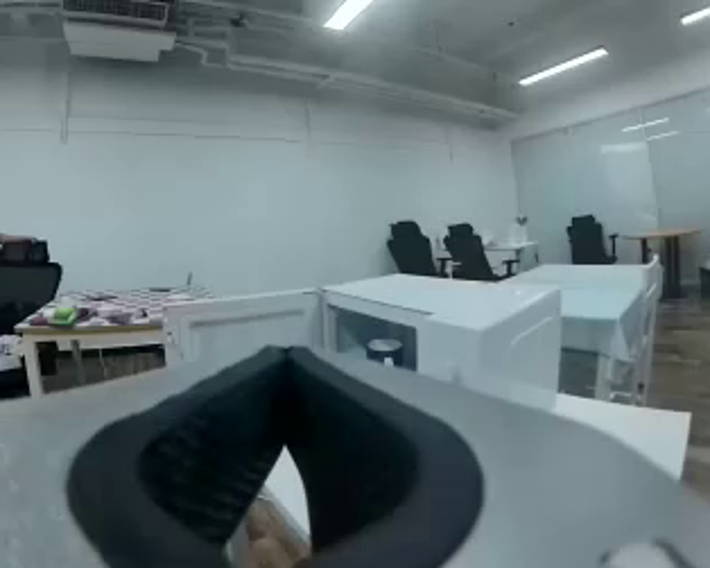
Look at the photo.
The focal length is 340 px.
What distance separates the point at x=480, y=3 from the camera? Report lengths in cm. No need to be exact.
343 centimeters

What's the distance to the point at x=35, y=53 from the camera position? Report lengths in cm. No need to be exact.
192 centimeters

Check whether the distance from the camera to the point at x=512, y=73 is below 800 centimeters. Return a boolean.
True

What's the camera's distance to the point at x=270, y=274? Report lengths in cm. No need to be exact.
380 centimeters

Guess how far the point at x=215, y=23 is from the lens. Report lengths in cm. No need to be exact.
241 centimeters

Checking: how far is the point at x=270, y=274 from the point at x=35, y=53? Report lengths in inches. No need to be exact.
140 inches

